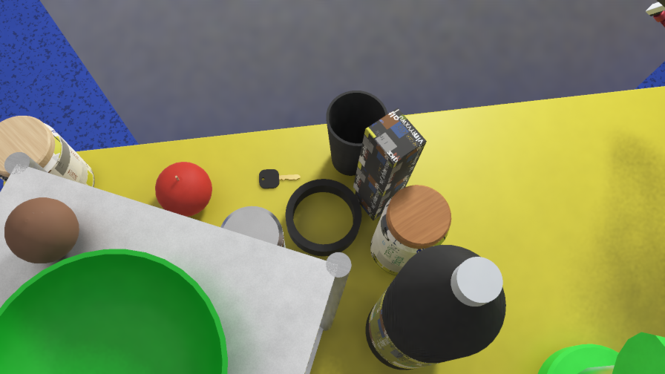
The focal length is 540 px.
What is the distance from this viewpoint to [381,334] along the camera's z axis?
1.686 ft

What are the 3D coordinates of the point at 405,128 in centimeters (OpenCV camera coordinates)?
(7.2, -5.8, 52.7)

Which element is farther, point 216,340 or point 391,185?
point 391,185

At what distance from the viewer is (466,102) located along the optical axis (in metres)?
1.46

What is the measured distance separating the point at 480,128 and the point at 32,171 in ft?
1.83

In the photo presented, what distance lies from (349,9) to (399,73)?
0.931 feet

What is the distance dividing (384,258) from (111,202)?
13.25 inches

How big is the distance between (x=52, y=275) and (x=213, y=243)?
3.66 inches

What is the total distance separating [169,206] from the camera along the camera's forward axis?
63.4 cm

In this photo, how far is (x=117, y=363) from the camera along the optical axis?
1.032 ft

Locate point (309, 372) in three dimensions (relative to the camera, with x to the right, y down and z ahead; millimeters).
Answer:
(-26, 207, 603)

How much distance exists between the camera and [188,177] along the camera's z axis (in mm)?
632

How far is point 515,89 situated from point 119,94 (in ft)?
3.24

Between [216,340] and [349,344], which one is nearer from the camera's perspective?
[216,340]

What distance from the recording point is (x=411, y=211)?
1.773 feet

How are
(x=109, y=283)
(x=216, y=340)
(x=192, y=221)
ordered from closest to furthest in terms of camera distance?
(x=216, y=340) → (x=109, y=283) → (x=192, y=221)

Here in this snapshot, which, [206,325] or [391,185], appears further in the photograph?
[391,185]

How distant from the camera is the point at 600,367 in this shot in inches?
22.35

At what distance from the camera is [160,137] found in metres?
1.39

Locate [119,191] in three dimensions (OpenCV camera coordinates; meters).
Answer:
(-0.271, 0.005, 0.687)

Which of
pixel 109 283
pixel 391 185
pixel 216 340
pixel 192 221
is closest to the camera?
pixel 216 340

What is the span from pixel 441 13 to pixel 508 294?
2.096 ft

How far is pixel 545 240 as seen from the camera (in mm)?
686
